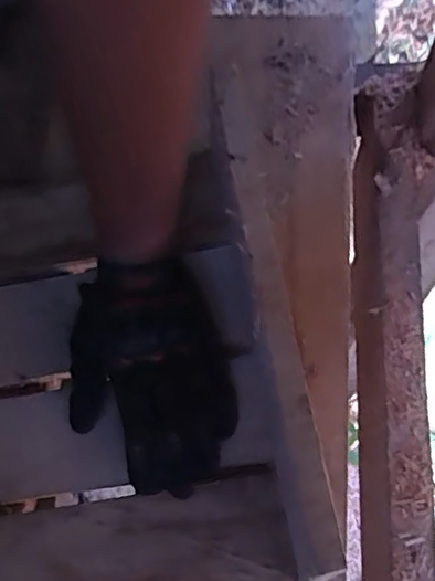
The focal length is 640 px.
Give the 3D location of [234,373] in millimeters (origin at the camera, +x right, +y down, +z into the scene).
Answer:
(14, 70, 518)

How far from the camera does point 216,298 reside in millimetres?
541

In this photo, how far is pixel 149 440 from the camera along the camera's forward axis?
0.474 meters

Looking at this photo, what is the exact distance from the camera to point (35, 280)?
57.8 centimetres

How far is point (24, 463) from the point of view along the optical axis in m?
0.489

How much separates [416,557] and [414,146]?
40.0 cm

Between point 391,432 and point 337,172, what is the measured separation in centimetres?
25.1

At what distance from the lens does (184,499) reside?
468 mm

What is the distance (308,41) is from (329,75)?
4.6 cm

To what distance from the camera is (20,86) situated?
647mm

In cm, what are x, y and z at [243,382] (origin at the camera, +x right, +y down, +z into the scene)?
(2.1, 7.7, 51.5)

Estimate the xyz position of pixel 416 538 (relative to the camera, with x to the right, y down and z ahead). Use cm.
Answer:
(16.1, 19.9, 48.8)

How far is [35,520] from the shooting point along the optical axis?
469mm

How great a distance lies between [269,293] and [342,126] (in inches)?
10.77

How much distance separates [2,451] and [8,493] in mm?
34

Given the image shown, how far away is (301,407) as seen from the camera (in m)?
0.420

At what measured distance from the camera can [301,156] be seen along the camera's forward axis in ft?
2.137

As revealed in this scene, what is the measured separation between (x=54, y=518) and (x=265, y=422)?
18.2 cm
